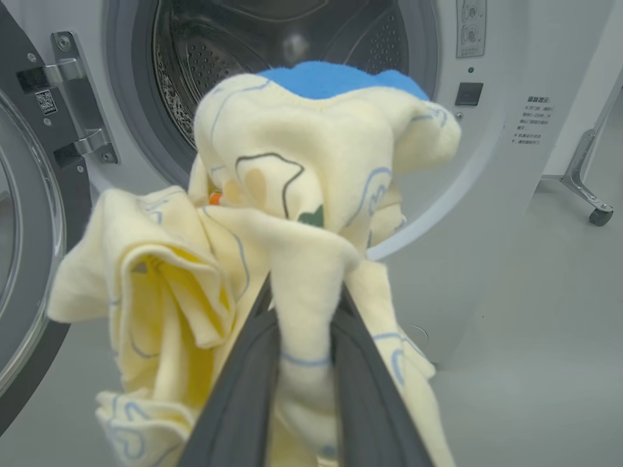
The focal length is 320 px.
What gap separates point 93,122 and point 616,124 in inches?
93.39

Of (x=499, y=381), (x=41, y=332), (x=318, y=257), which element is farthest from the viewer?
(x=499, y=381)

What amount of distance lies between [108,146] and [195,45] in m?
0.15

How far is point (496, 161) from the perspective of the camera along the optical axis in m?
0.33

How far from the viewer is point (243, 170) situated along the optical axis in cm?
9.6

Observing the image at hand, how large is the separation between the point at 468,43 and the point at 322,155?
27.7 cm

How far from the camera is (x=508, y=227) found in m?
0.38

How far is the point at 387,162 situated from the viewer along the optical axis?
100 millimetres

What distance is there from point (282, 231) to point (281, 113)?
3.5 cm

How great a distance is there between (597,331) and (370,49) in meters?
0.73

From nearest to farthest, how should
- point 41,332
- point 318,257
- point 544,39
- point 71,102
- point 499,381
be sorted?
point 318,257
point 41,332
point 544,39
point 71,102
point 499,381

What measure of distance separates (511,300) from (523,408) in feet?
0.82

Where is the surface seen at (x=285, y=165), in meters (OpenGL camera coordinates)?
(-0.008, 0.020, -0.094)

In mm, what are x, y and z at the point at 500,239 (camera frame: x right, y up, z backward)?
(228, -7, -393)

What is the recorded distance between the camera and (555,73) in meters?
0.28

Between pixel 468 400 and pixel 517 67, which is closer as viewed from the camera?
pixel 517 67

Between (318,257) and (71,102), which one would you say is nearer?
(318,257)

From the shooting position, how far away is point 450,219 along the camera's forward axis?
1.239 feet

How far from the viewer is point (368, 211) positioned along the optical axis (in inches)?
3.80

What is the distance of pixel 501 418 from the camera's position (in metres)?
0.52

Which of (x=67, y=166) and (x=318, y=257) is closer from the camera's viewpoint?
(x=318, y=257)

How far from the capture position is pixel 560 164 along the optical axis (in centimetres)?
103.1

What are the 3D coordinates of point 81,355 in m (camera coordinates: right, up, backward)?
(-0.445, -0.236, -0.603)
